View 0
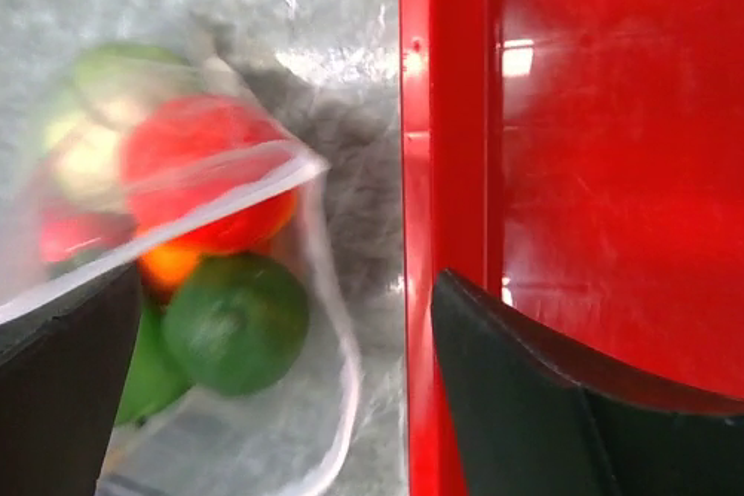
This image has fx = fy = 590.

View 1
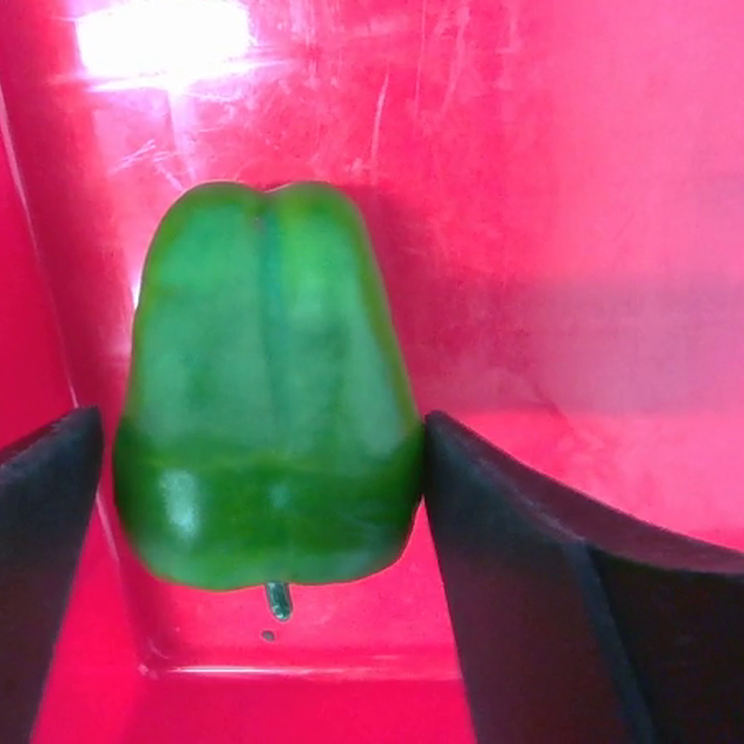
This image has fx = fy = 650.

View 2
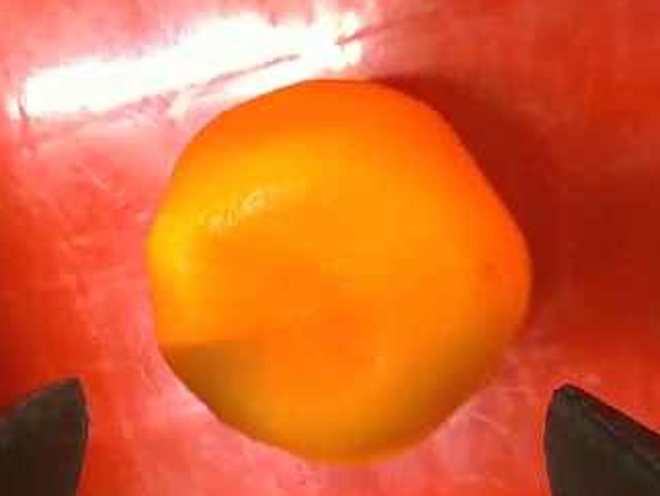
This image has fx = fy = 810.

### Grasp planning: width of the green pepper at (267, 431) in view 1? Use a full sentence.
A gripper closing on the green pepper at (267, 431) in view 1 needs an opening of about 57 mm.

